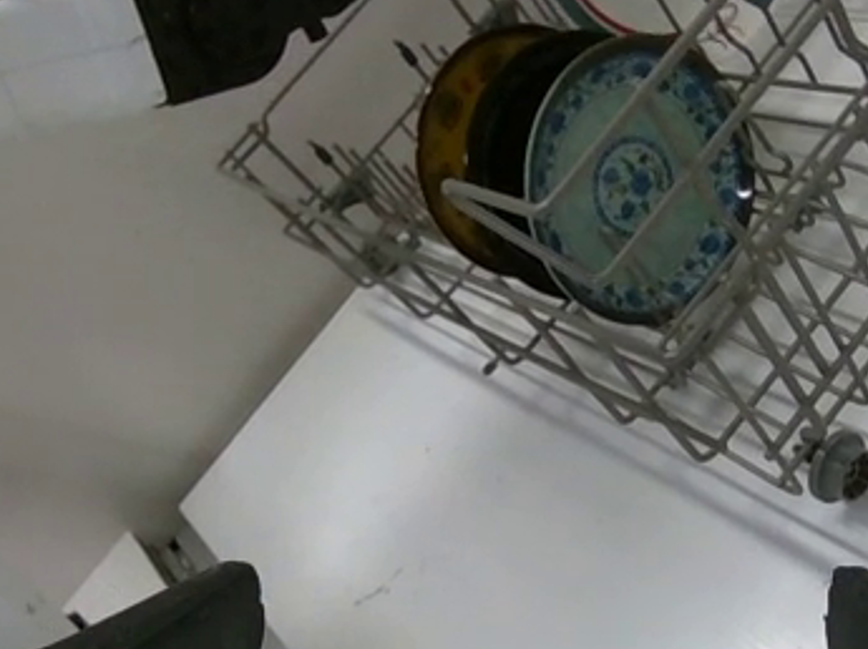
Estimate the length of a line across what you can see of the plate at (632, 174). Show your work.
Actual span ~ 14.6 cm
Edges: (640, 38), (640, 323)
Span in the image = 323 - 38 = 285 px
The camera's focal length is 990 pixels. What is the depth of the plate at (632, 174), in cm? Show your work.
Depth = focal length * actual span / span in the image = 990 * 14.6 / 285 = 50.7 cm
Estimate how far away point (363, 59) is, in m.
0.740
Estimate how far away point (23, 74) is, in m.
0.382
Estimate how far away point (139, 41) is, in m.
0.398
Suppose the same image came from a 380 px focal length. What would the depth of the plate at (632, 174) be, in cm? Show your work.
Depth = focal length * actual span / span in the image = 380 * 14.6 / 285 = 19.5 cm
